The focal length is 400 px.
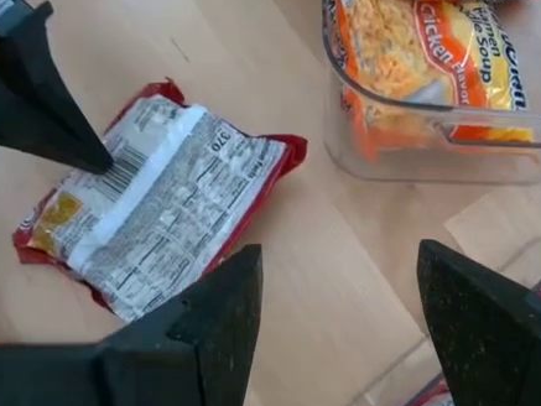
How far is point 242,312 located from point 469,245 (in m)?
0.190

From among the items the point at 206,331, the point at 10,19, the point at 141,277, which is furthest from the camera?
the point at 141,277

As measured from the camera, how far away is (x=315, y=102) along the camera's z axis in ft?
0.843

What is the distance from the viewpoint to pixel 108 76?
0.270 meters

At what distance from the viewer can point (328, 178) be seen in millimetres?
242

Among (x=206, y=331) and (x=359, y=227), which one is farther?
(x=359, y=227)

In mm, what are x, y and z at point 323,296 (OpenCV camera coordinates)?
(30, 52, 222)

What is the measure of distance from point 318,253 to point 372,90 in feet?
0.308

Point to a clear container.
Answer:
(462,124)

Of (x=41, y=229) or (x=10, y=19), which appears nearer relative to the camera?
(x=10, y=19)

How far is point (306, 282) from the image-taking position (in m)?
0.225

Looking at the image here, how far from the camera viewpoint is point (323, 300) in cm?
22.2

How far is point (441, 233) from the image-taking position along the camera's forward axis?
229 mm

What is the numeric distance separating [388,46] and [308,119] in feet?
0.211

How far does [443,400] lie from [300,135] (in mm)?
162

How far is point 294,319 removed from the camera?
22.0 centimetres

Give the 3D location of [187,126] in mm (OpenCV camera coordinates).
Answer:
(-46, -43, 229)

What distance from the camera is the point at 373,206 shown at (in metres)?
0.236
